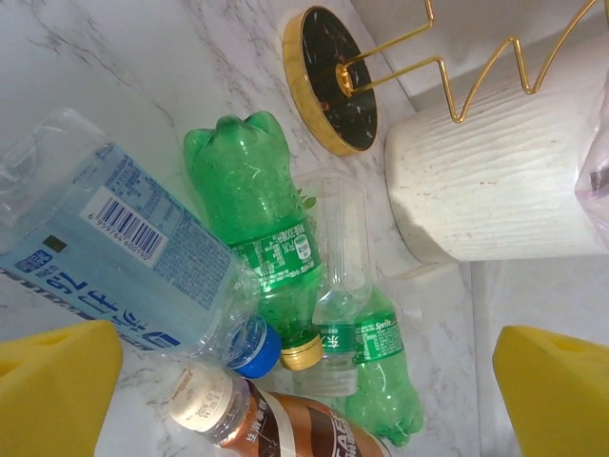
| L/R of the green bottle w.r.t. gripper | left |
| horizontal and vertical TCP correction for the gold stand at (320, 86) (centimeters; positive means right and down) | [+1.0, -1.6] |
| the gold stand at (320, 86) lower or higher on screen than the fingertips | higher |
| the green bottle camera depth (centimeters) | 20.9 |
